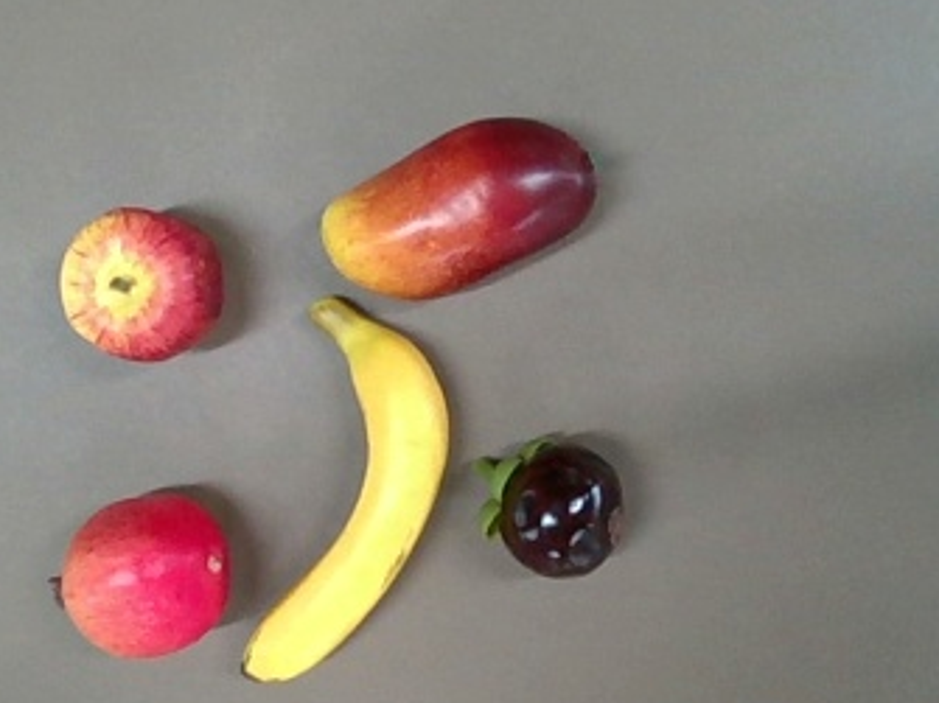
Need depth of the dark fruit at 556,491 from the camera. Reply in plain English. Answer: The dark fruit at 556,491 lies at roughly 481 mm from the camera.
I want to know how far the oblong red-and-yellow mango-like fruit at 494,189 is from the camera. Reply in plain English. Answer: The camera is separated from the oblong red-and-yellow mango-like fruit at 494,189 by 457 mm.
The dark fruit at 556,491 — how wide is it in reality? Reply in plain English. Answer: In reality, the dark fruit at 556,491 is 62 mm wide.
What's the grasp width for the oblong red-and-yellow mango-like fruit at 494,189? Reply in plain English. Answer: A gripper closing on the oblong red-and-yellow mango-like fruit at 494,189 needs an opening of about 63 mm.
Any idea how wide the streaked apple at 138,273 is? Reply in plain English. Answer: A grasp on the streaked apple at 138,273 requires a jaw opening of about 71 mm.
